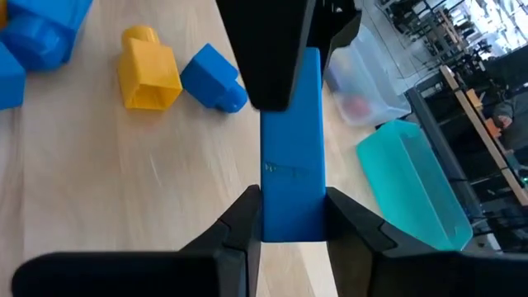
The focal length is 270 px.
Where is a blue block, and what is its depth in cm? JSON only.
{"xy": [292, 147], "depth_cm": 9.9}
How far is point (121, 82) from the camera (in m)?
0.192
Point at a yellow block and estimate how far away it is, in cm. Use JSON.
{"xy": [147, 69], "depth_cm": 17.7}
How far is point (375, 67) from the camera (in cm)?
49.6
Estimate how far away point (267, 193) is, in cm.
9.6
